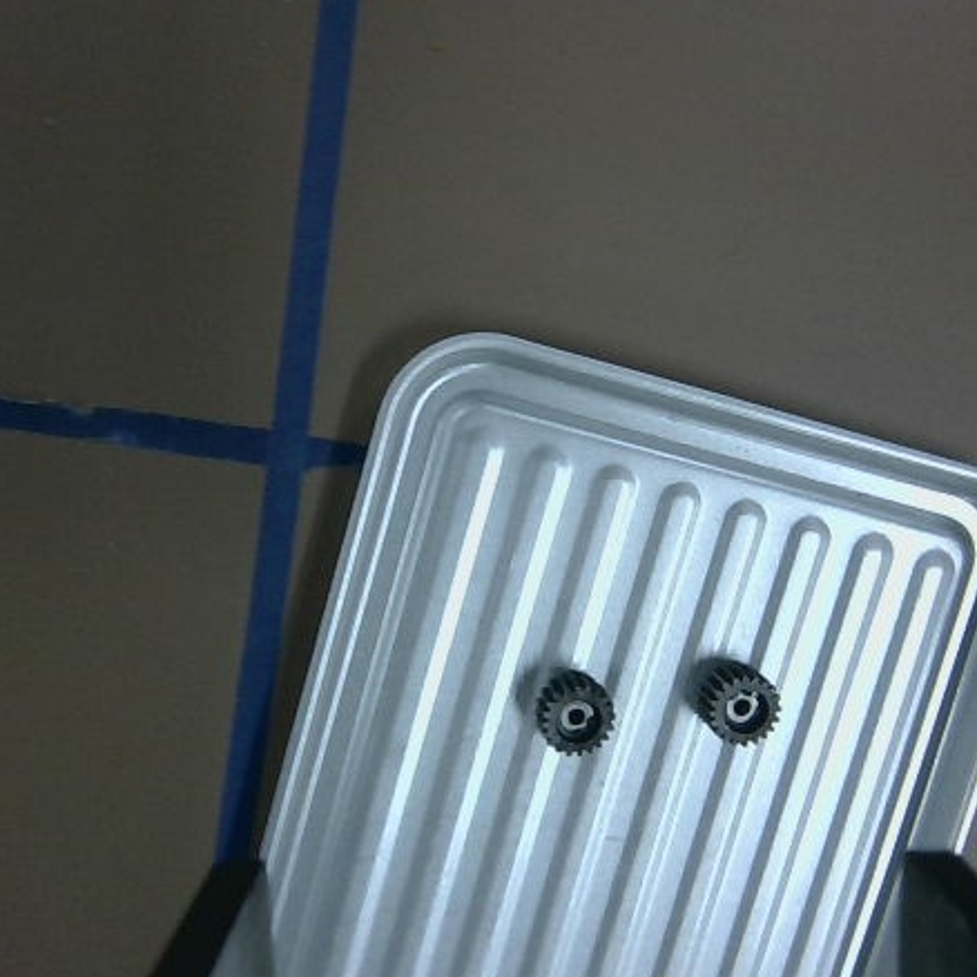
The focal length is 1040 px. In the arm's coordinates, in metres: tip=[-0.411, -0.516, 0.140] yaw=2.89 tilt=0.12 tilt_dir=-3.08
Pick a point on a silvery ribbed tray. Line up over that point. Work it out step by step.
Silvery ribbed tray: at (623, 527)
Spot straight below the gripper: (489, 672)
Gap right in the picture ≈ 0.039 m
Gap up in the picture ≈ 0.041 m
Picture right, in the arm's axes = (cos(yaw), sin(yaw)) = (cos(2.89), sin(2.89)) = (-0.969, 0.249)
Picture up, in the arm's axes = (-sin(yaw), cos(yaw)) = (-0.249, -0.969)
Move = gap right × picture right + gap up × picture up = 0.039 × (-0.969, 0.249) + 0.041 × (-0.249, -0.969) = (-0.048, -0.030) m
Goal = tip + move = (-0.411, -0.516) + (-0.048, -0.030) = (-0.459, -0.546) m
Length of the move = √((-0.048)² + (-0.030)²) = 0.057 m
Lined up before the move (within 0.02 m)? 0.057 ≥ 0.02, so no
